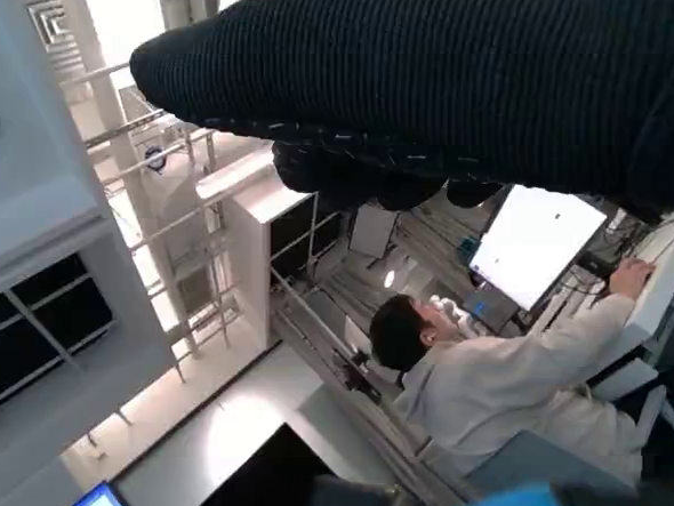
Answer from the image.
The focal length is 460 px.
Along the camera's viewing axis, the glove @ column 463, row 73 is 6.3 centimetres out.
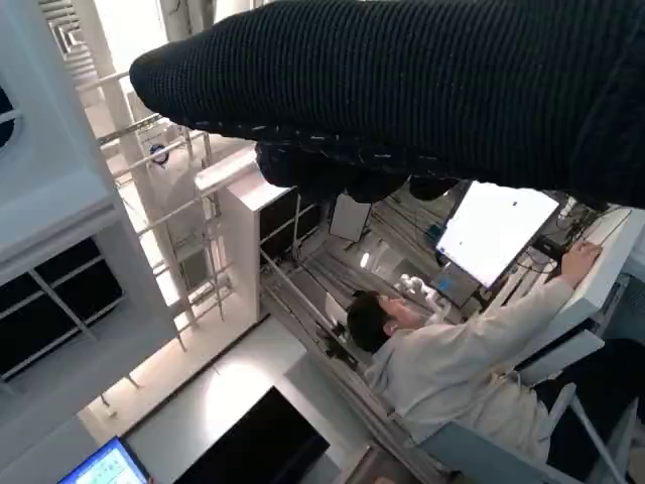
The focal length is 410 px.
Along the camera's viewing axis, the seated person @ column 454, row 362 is 106.1 centimetres out.
